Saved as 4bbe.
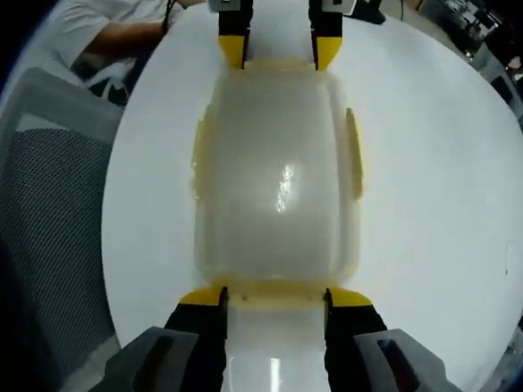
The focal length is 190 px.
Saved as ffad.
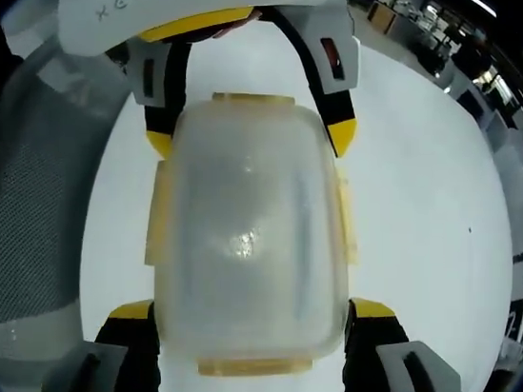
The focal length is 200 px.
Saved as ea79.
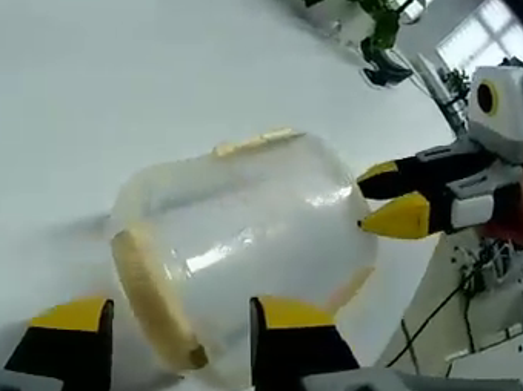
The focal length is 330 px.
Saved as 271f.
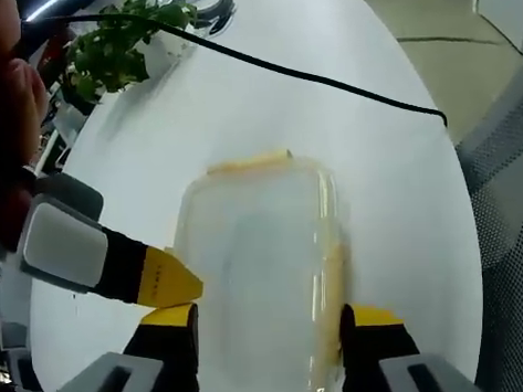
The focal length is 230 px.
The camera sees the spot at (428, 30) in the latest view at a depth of 124.5 centimeters.
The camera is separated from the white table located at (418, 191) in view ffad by 22.4 centimeters.
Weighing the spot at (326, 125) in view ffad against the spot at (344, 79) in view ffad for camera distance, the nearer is the spot at (344, 79) in view ffad.
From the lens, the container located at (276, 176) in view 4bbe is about 12.5 centimeters away.
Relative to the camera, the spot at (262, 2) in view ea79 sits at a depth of 51.5 centimeters.
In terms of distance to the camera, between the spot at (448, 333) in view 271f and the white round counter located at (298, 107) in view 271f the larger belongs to the white round counter located at (298, 107) in view 271f.
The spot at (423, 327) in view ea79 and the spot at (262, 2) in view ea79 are 251.1 centimeters apart.
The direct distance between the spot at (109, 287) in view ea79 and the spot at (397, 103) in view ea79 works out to 82.7 centimeters.
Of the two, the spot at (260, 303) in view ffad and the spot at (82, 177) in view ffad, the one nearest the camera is the spot at (260, 303) in view ffad.
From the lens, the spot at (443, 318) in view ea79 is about 248.6 centimeters away.
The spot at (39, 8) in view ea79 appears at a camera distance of 19.9 centimeters.
